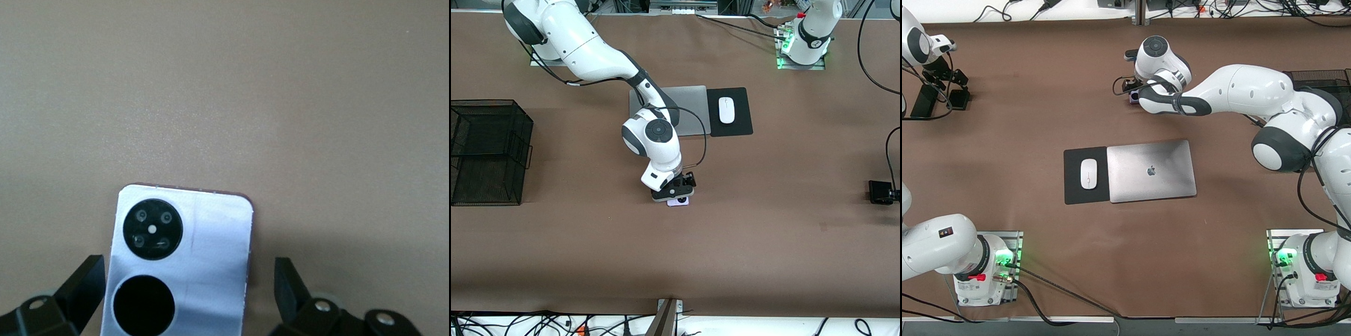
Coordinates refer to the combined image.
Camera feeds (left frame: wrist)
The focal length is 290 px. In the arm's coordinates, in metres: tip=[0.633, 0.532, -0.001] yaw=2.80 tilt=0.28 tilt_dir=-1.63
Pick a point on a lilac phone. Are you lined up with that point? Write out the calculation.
Lilac phone: pixel (184, 259)
Spot straight below the gripper: (192, 264)
Gap right in the picture ≈ -0.004 m
Gap up in the picture ≈ 0.004 m
Picture right, in the arm's axes = (cos(yaw), sin(yaw)) = (cos(2.80), sin(2.80)) = (-0.942, 0.335)
Picture up, in the arm's axes = (-sin(yaw), cos(yaw)) = (-0.335, -0.942)
Move = gap right × picture right + gap up × picture up = -0.004 × (-0.942, 0.335) + 0.004 × (-0.335, -0.942) = (0.002, -0.005) m
Target = tip + move = (0.633, 0.532) + (0.002, -0.005) = (0.635, 0.527) m
Distance to move = √(0.002² + (-0.005)²) = 0.005 m
Lined up (within 0.02 m)? 0.005 < 0.02, so yes
